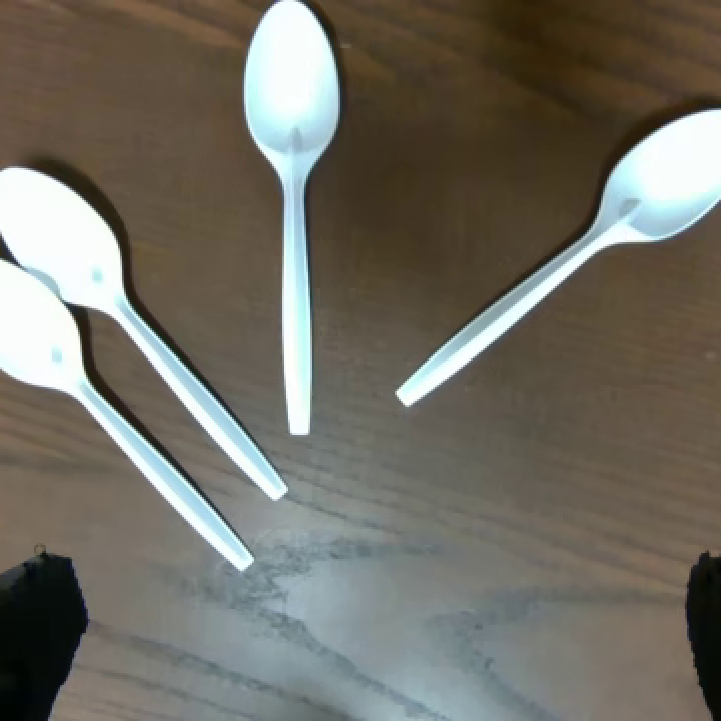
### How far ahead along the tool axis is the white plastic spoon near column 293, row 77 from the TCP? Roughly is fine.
20 centimetres.

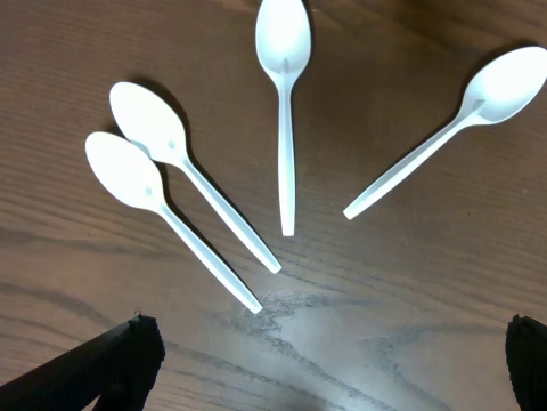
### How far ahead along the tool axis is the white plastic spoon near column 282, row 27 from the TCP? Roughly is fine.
20 centimetres.

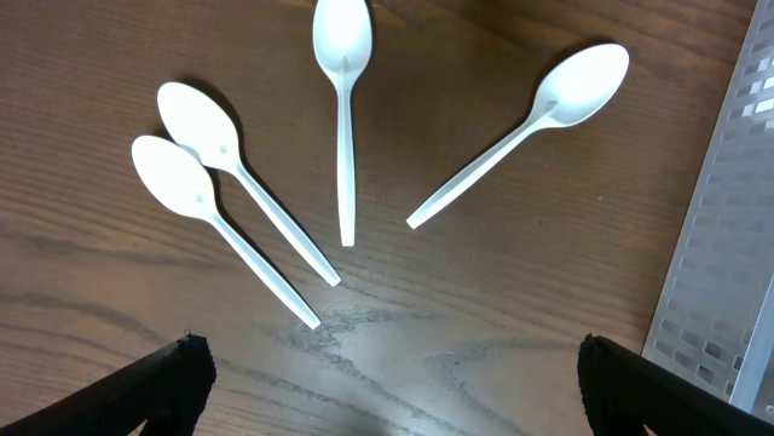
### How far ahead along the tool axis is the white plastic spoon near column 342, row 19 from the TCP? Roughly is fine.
20 centimetres.

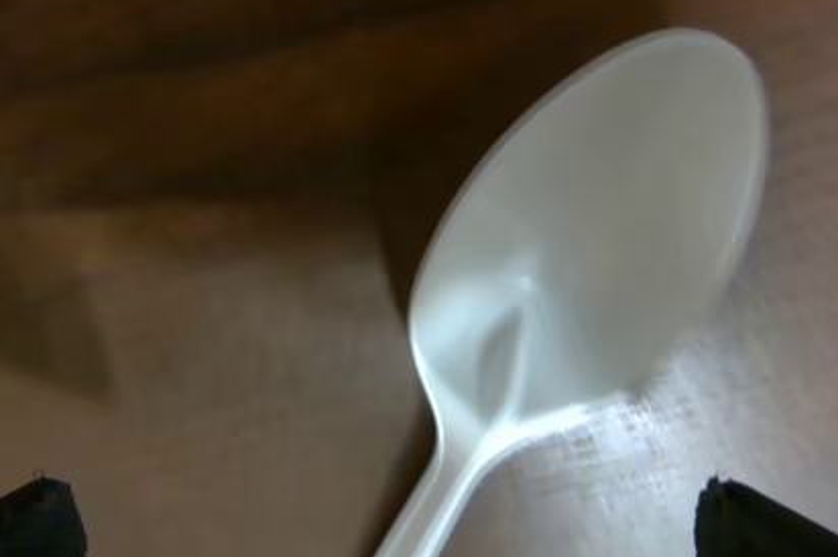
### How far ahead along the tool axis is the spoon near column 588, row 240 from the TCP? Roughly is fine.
2 centimetres.

